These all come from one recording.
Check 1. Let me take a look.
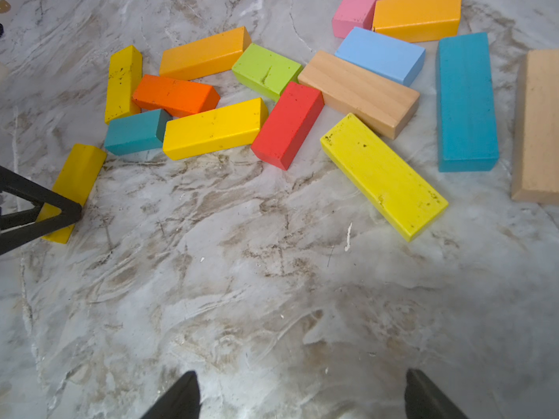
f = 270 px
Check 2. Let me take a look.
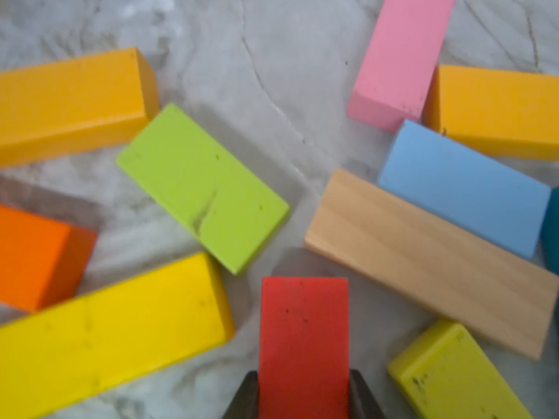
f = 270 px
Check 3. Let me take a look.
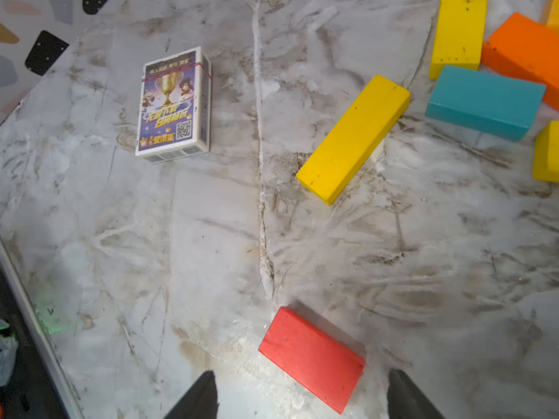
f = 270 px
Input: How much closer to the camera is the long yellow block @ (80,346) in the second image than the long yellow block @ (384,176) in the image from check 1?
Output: 8.1 cm.
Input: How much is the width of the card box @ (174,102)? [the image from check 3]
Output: 6.5 cm.
